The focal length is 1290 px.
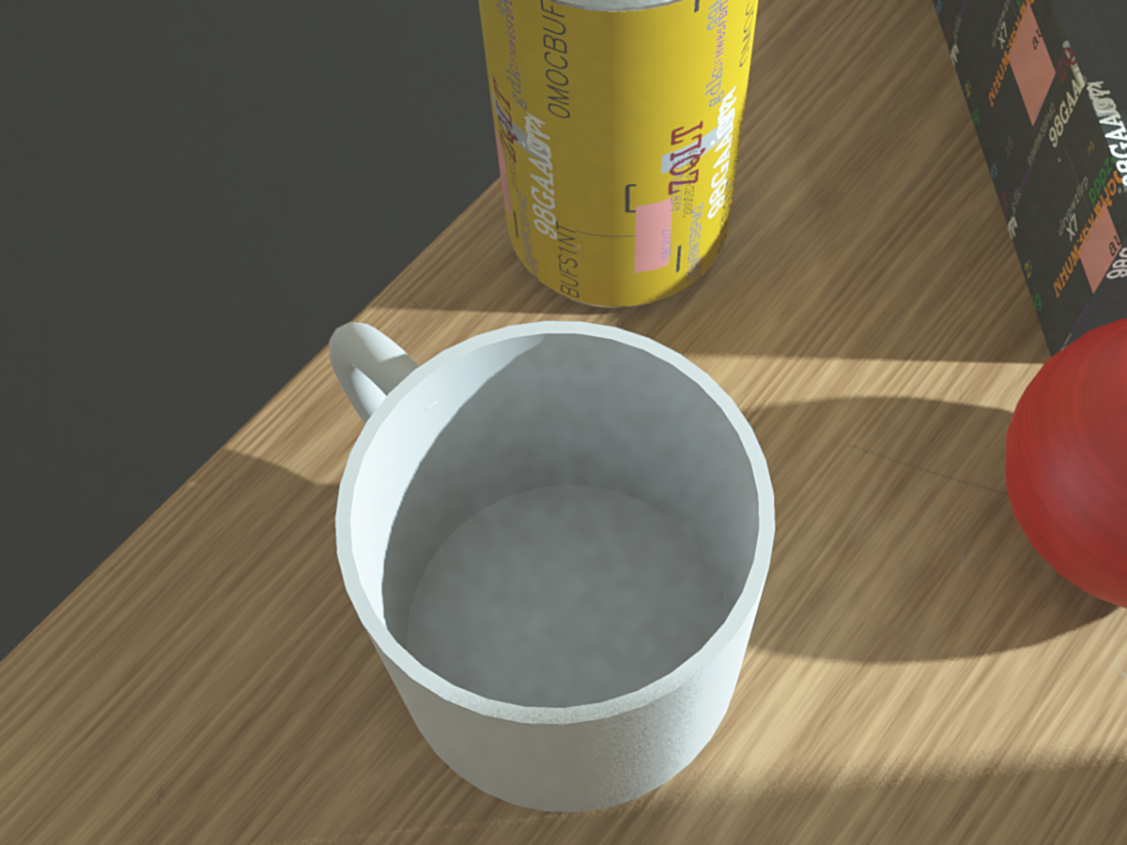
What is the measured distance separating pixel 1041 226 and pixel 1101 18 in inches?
2.20

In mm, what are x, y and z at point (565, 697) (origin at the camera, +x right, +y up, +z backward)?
(1, -67, -316)

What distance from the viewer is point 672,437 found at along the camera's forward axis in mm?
297

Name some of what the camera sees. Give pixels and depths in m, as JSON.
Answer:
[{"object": "mug", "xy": [553, 552], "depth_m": 0.334}]

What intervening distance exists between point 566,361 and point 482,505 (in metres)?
0.067

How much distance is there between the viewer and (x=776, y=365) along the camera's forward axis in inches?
14.24

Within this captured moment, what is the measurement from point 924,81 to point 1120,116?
10.1 centimetres

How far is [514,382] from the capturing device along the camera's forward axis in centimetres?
29.1

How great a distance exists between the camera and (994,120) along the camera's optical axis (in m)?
0.381

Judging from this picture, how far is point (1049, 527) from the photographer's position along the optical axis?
0.297 meters

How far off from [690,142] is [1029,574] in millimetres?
140

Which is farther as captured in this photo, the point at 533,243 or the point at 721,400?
the point at 533,243

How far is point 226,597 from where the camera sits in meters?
0.336

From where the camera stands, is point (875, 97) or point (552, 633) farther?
point (875, 97)

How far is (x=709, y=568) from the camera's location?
1.083 ft

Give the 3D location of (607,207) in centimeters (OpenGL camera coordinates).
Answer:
(1.1, 5.5, -32.7)

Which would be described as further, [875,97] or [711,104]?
[875,97]

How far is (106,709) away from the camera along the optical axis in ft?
1.059
